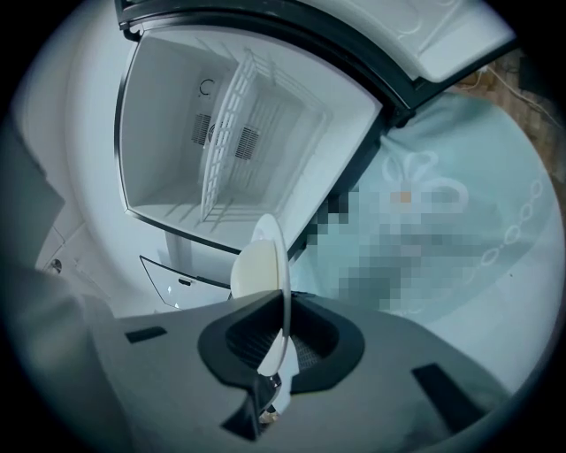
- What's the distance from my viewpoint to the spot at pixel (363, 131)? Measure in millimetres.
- I'd estimate 160 mm.
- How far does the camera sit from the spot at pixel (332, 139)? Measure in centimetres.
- The camera is 23.6 cm from the spot at pixel (332, 139).
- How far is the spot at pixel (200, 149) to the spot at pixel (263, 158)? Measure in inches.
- Looks like 7.8 in.
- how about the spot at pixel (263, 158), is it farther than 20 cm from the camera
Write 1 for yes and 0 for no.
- 1
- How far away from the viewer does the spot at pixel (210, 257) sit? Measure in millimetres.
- The spot at pixel (210, 257) sits about 1201 mm away.
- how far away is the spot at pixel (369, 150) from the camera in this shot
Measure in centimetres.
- Roughly 18.1 cm from the viewpoint.
